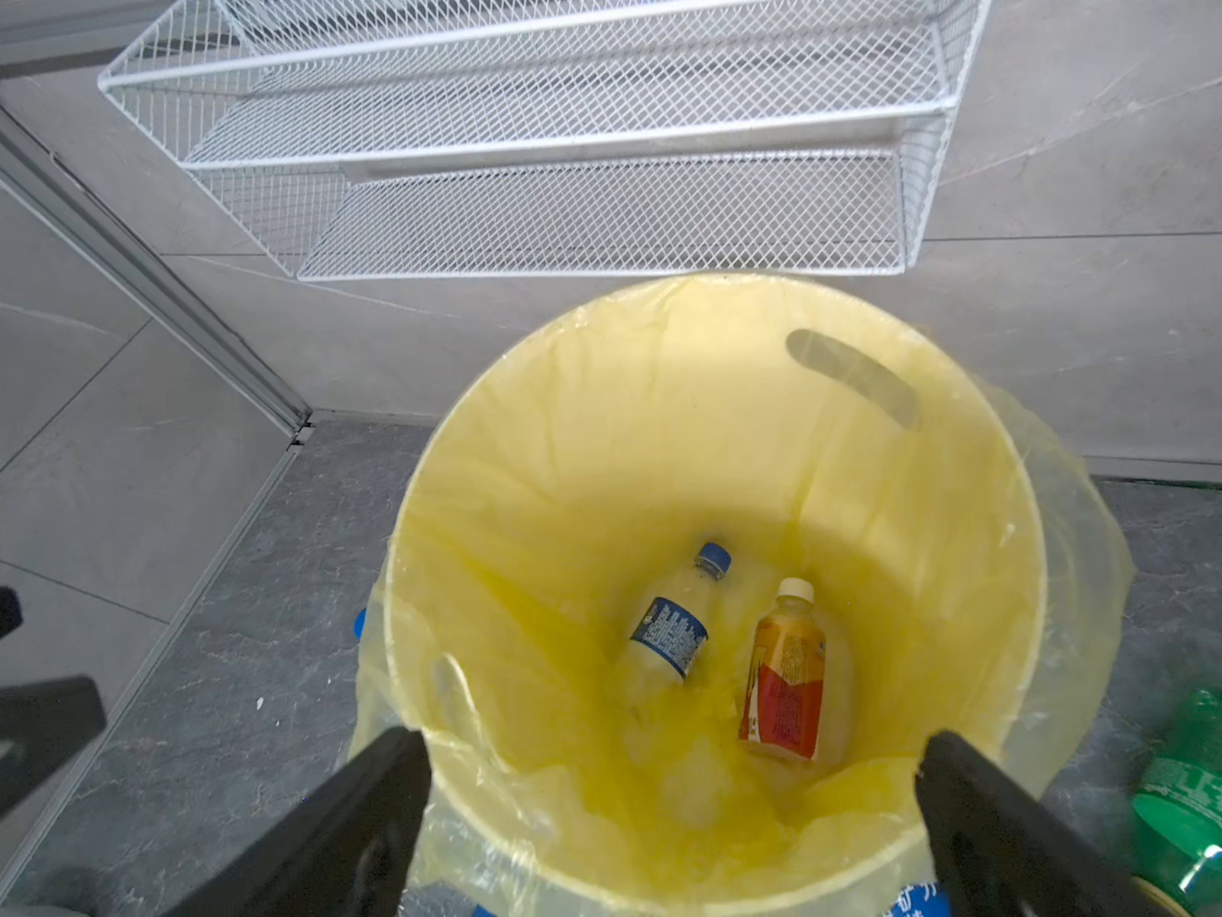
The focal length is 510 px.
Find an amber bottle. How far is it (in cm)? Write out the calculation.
Location: (789, 682)
Edges: (751, 664), (825, 674)
Apparent span = sqrt((825 - 751)^2 + (674 - 664)^2) = 75 px
Real span: about 5.8 cm
Distance = focal length * real span / apparent span = 510 * 5.8 / 75 = 39.4 cm
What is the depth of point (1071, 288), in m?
0.396
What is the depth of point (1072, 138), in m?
0.321
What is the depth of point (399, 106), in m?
0.299
